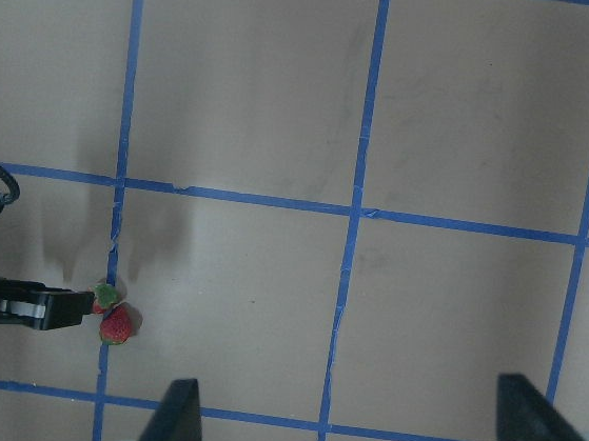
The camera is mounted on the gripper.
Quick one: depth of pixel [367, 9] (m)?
From where the picture was taken, pixel [367, 9] is about 0.48 meters away.
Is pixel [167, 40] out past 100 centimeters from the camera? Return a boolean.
false
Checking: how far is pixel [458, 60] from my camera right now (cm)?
Measured from the camera, pixel [458, 60] is 48 centimeters away.
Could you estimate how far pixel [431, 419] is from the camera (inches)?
Pixel [431, 419] sits 21 inches from the camera.
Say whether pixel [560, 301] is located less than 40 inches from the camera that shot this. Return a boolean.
true
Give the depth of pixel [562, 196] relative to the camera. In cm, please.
In camera coordinates, pixel [562, 196] has a depth of 49 centimeters.
